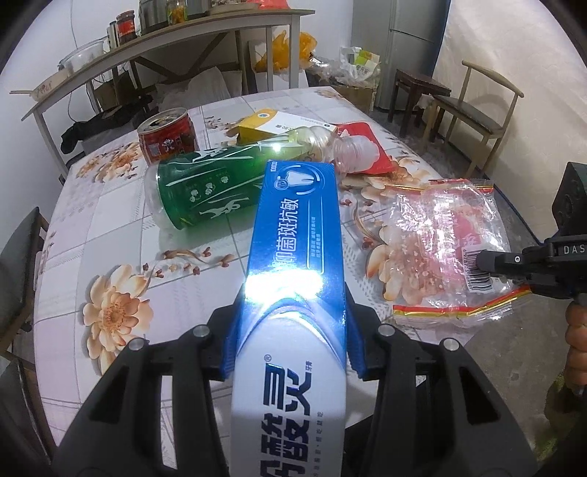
[request] I want to know how far the green plastic bottle at (221,184) is from the flowered table at (110,226). In centimeters, please. No need to be exact.
[reply] About 18 centimeters
[request] Depth to the red can at (166,138), please. In centimeters, please. No need to be exact.
[reply] About 18 centimeters
[request] Please compute the straight-line distance between the red can at (166,138) and point (276,111). In centimeters, please. No need to be exact.
[reply] About 17 centimeters
[request] For point (208,185) and point (345,314), which is farther from the camera?
[reply] Point (208,185)
